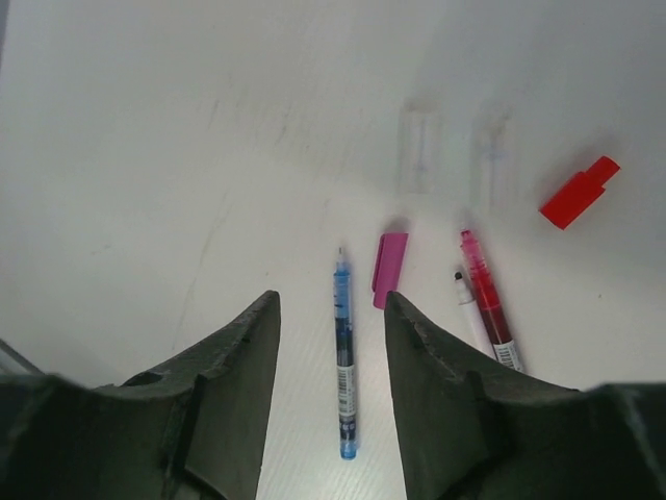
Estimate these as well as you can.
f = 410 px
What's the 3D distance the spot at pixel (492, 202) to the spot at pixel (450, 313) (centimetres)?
5.9 centimetres.
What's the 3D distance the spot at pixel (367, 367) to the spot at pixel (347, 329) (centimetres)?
2.6 centimetres.
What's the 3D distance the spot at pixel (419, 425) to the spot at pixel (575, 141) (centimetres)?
15.4 centimetres.
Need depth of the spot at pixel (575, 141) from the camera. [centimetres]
17.9 centimetres.
